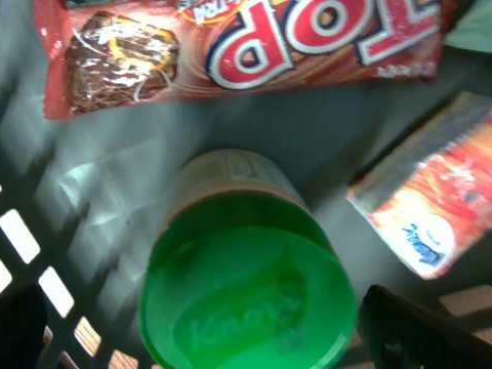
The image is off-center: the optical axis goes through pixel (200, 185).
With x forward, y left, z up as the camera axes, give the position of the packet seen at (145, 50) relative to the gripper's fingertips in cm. (3.9, 2.2, 8.8)
